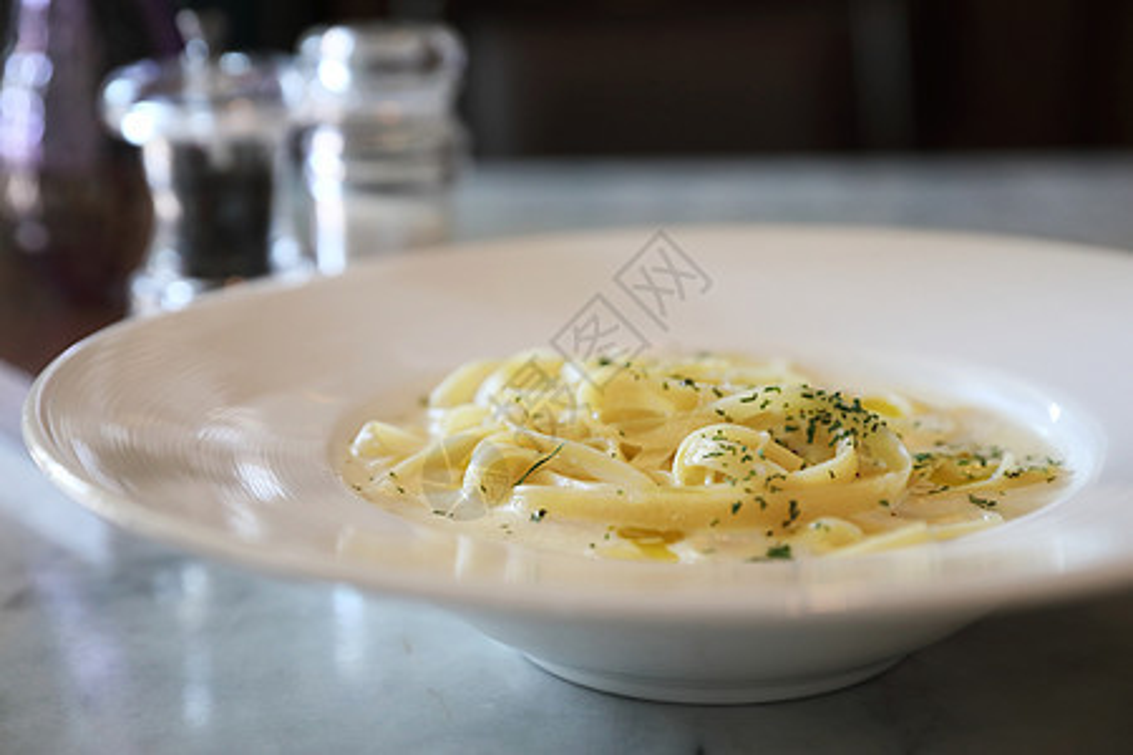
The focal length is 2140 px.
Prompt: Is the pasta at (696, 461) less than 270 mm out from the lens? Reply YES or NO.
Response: NO

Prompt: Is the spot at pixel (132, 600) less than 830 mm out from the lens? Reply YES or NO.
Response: YES

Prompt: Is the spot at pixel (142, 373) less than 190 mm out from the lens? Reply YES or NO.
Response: NO

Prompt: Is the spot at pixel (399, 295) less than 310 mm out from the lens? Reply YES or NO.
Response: NO

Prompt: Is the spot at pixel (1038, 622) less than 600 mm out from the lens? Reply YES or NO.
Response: YES

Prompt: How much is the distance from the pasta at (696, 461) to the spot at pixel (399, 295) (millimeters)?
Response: 134 mm

